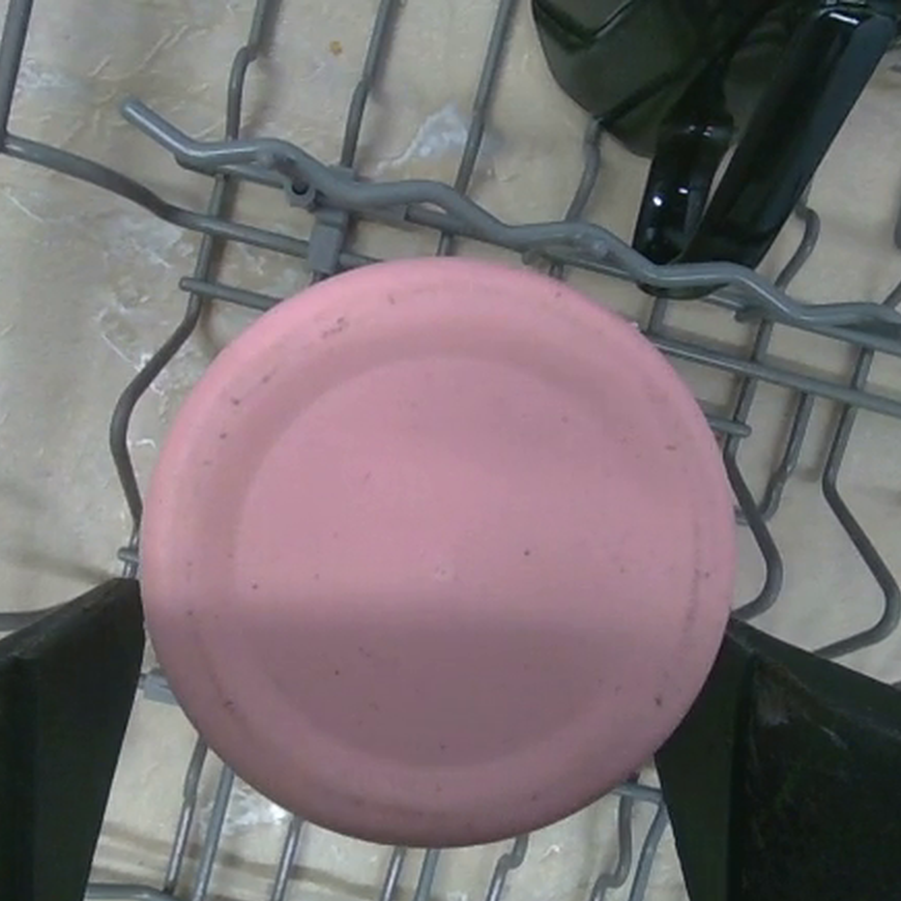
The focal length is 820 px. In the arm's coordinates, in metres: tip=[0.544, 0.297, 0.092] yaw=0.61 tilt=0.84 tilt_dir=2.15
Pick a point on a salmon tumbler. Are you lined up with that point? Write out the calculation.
Salmon tumbler: at (438, 549)
Going straight down, the gripper lands at: (382, 594)
Error right in the image ≈ 0.005 m
Error up in the image ≈ 0.014 m
Image right, in the arm's axes = (cos(yaw), sin(yaw)) = (cos(0.61), sin(0.61)) = (0.820, 0.573)
Image up, in the arm's axes = (-sin(yaw), cos(yaw)) = (-0.573, 0.820)
Move = error right × image right + error up × image up = 0.005 × (0.820, 0.573) + 0.014 × (-0.573, 0.820) = (-0.004, 0.014) m
Target = tip + move = (0.544, 0.297) + (-0.004, 0.014) = (0.540, 0.311) m
Distance to move = √((-0.004)² + 0.014²) = 0.015 m
Lined up (within 0.02 m)? 0.015 < 0.02, so yes
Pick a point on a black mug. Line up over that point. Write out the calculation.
Black mug: at (707, 94)
Going straight down, the gripper lands at: (382, 594)
Error right in the image ≈ 0.066 m
Error up in the image ≈ 0.098 m
Image right, in the arm's axes = (cos(yaw), sin(yaw)) = (cos(0.61), sin(0.61)) = (0.820, 0.573)
Image up, in the arm's axes = (-sin(yaw), cos(yaw)) = (-0.573, 0.820)
Move = error right × image right + error up × image up = 0.066 × (0.820, 0.573) + 0.098 × (-0.573, 0.820) = (-0.002, 0.118) m
Target = tip + move = (0.544, 0.297) + (-0.002, 0.118) = (0.542, 0.415) m
Distance to move = √((-0.002)² + 0.118²) = 0.118 m
Already lined up (within 0.02 m)? 0.118 ≥ 0.02, so no
